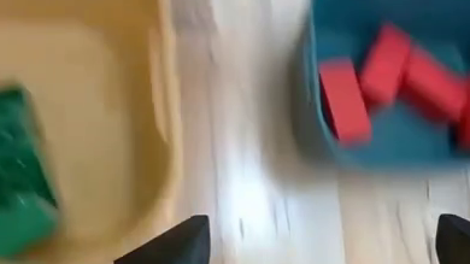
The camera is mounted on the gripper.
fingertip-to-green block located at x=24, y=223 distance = 17.7 centimeters.
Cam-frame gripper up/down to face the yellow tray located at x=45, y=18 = Up.
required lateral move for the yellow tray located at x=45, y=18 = Left.
